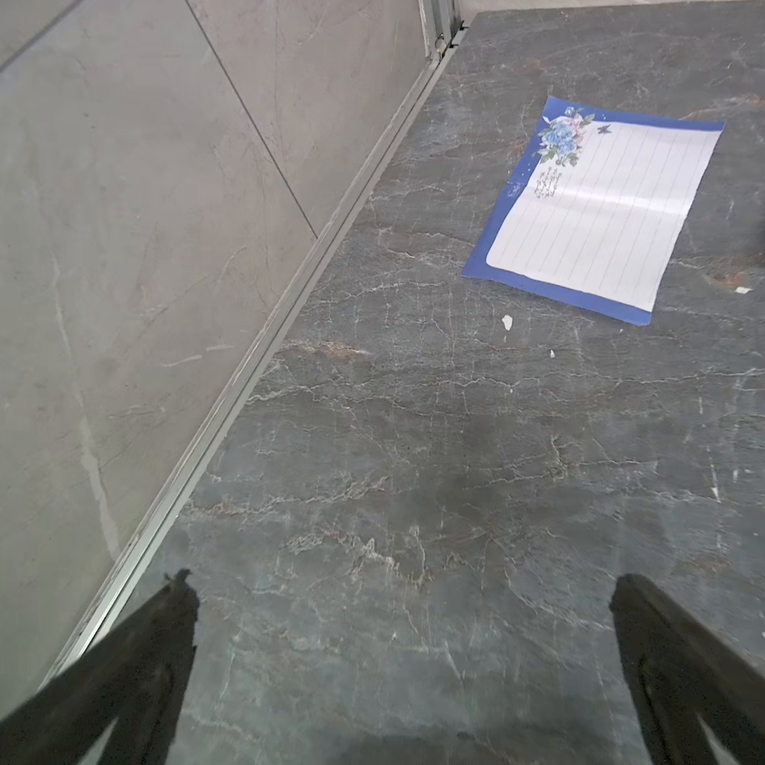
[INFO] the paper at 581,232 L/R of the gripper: Right.
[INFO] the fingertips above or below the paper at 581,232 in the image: Below.
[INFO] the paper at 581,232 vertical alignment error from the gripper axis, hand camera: 3.4 cm up.
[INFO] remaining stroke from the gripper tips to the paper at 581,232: 22.6 cm.
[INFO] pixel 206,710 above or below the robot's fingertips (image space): Below.
